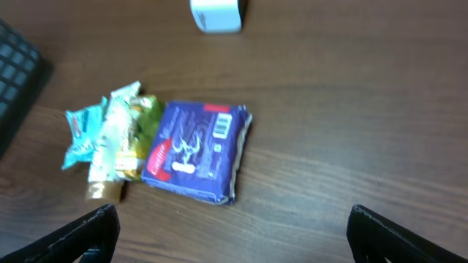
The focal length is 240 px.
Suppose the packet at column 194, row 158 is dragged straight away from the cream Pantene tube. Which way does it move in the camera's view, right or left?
right
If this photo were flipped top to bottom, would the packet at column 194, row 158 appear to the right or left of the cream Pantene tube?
right
